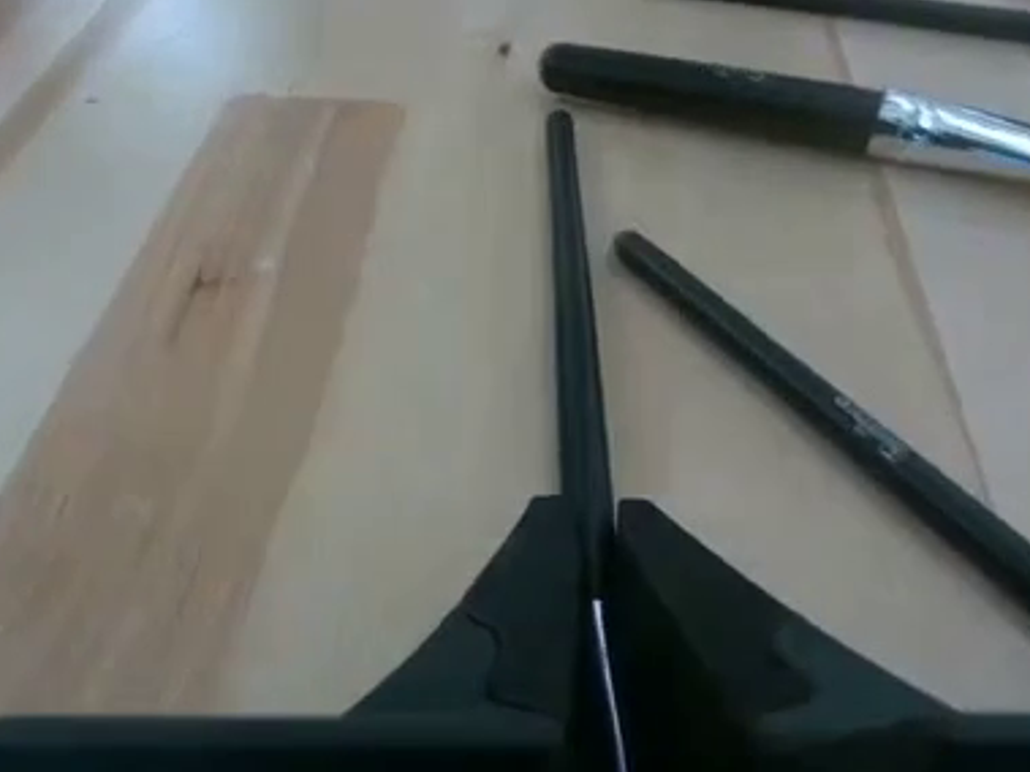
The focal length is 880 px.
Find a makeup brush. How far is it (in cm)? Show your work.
Pixel: (846, 118)
Endpoints: (898, 162), (912, 96)
Apparent size = sqrt((912 - 898)^2 + (162 - 96)^2) = 67 px
True size ≈ 1.2 cm
Distance = focal length * true size / apparent size = 880 * 1.2 / 67 = 15.8 cm
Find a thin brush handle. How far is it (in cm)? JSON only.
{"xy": [949, 17], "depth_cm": 19.4}
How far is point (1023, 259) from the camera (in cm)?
14.6
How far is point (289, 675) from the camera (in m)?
0.099
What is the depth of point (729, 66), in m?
0.186
